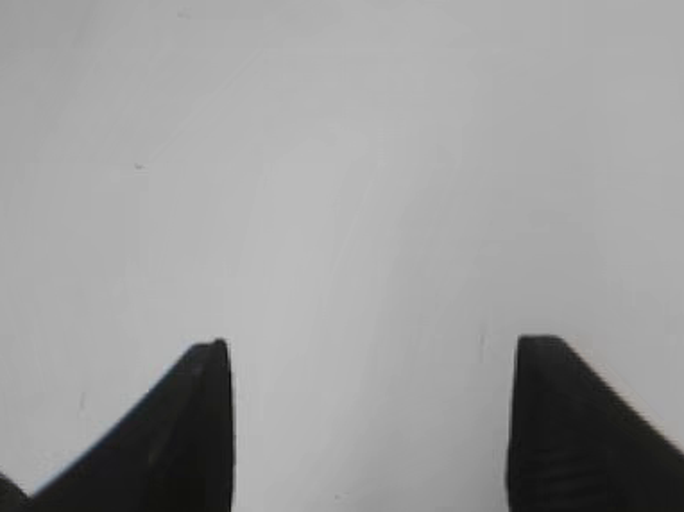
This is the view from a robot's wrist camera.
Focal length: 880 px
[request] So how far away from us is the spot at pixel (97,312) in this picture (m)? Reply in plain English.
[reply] Approximately 0.364 m.
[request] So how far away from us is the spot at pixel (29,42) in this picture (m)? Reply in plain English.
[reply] Approximately 0.439 m.
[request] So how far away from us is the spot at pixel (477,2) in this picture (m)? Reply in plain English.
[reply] Approximately 0.461 m.
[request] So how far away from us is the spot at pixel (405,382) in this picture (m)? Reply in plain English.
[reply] Approximately 0.350 m.
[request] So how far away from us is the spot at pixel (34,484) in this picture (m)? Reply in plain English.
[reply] Approximately 0.329 m.
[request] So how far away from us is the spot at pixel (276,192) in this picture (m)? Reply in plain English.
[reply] Approximately 0.396 m.
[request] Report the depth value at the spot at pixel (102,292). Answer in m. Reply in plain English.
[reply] The camera is 0.369 m from the spot at pixel (102,292).
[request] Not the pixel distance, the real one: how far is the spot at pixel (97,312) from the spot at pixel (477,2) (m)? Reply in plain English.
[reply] Around 0.252 m, point to point.
